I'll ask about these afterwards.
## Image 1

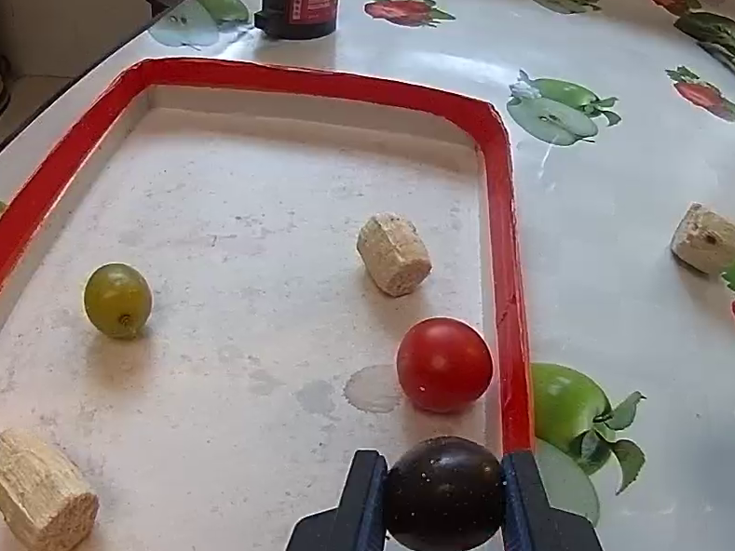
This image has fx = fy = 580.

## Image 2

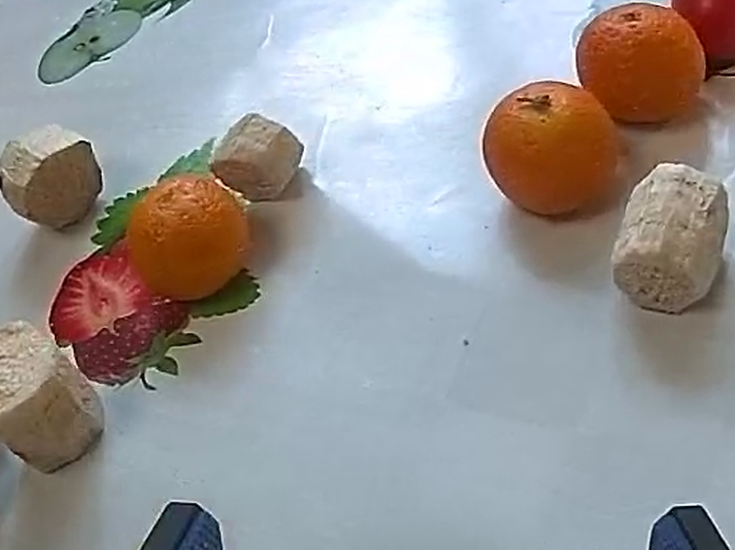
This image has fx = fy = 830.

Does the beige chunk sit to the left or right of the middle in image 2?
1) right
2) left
1) right
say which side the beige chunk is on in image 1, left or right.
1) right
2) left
2) left
